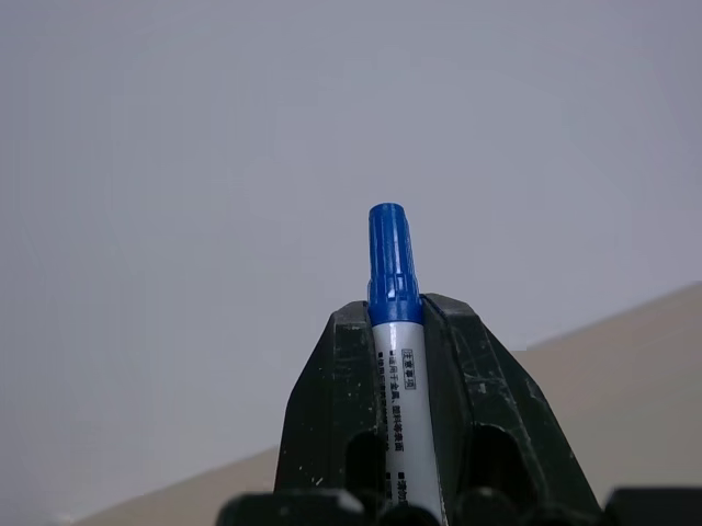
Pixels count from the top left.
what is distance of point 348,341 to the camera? The photo places point 348,341 at a depth of 2.9 inches.
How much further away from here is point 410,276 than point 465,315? Point 410,276 is farther from the camera than point 465,315 by 0.9 inches.
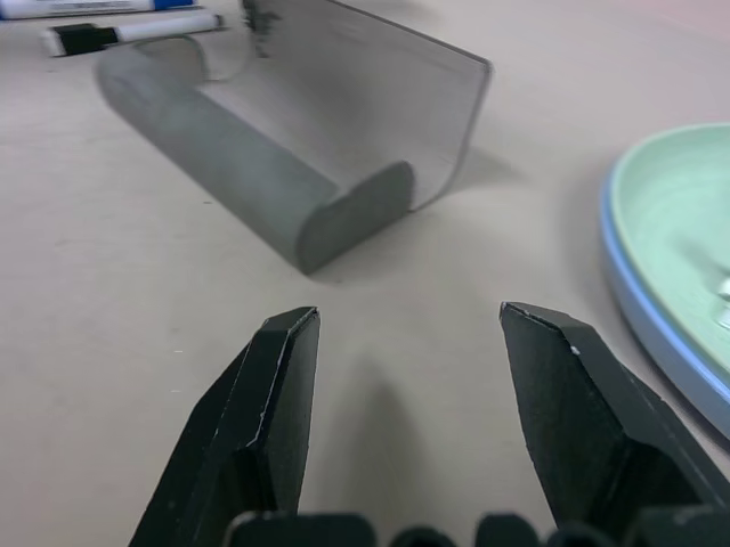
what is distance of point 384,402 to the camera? The photo places point 384,402 at a depth of 4.5 inches.
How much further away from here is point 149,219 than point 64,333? Point 149,219 is farther from the camera than point 64,333 by 1.4 inches.
